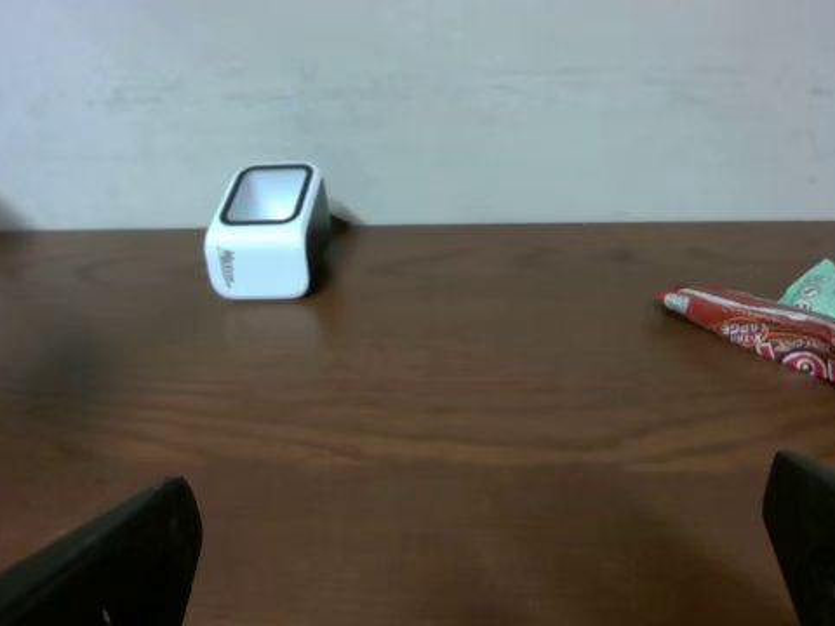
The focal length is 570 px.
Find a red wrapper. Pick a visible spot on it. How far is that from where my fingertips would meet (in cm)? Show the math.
Where the fingertips would meet: at (465, 518), depth ≈ 9.5 cm
Red wrapper: at (794, 336), depth ≈ 36.9 cm
Forward = object depth − fingertip depth = 36.9 − 9.5 = 27.4 cm
Right of the fingertips ≈ 21.6 cm
Down from the fingertips ≈ -1.8 cm
Straight-line distance = √(forward² + right² + down²) = √(27.4² + 21.6² + (-1.8)²) = 34.9 cm
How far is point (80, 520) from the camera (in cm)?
29.8
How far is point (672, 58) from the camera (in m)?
0.511
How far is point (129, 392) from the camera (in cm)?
39.2
